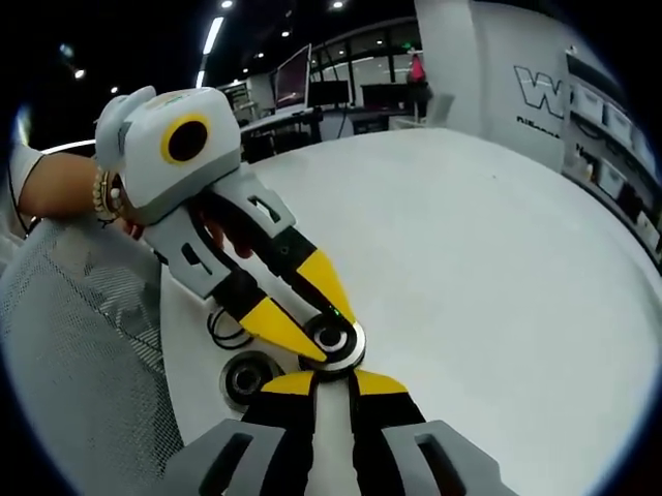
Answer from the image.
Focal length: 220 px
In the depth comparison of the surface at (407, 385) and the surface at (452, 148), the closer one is the surface at (407, 385).
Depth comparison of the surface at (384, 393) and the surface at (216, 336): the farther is the surface at (216, 336).
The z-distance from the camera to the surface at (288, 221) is 13 centimeters.
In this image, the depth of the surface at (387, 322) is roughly 15 centimeters.
